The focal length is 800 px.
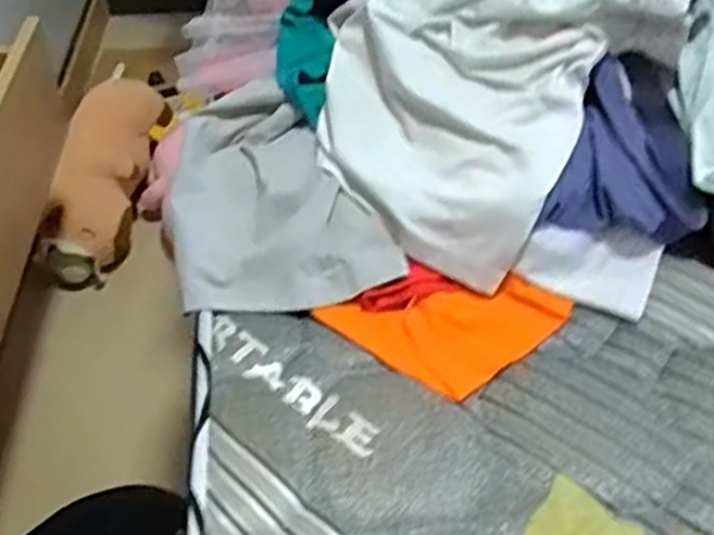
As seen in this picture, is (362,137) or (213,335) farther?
(362,137)

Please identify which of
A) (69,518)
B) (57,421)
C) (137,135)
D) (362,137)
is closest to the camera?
(69,518)

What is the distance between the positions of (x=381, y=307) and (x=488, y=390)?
10.2 centimetres

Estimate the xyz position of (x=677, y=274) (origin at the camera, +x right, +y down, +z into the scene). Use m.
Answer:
(0.250, 0.004, 0.654)

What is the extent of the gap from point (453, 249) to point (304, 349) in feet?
0.452

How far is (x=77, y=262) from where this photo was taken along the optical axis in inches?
51.16

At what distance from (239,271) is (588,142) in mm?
298

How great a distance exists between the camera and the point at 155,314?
137.9 cm

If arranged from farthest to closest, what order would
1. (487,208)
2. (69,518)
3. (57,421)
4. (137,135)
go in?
(137,135), (57,421), (487,208), (69,518)

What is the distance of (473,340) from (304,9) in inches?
17.74

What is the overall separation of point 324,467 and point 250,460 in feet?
0.167

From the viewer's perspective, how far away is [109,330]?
1.328m

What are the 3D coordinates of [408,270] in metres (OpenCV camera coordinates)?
(0.039, 0.002, 0.626)

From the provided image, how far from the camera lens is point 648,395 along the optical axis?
0.577m

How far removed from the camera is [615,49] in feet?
2.215

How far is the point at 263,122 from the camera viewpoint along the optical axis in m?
0.773

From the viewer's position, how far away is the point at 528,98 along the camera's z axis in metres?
0.648

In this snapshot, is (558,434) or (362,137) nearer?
(558,434)

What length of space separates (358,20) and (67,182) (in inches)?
29.28

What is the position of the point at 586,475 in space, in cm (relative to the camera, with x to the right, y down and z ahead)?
(14.5, 13.2, 53.1)

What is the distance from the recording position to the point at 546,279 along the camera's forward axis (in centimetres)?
62.3

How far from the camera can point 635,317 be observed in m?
0.624

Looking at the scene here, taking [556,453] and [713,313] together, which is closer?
[556,453]
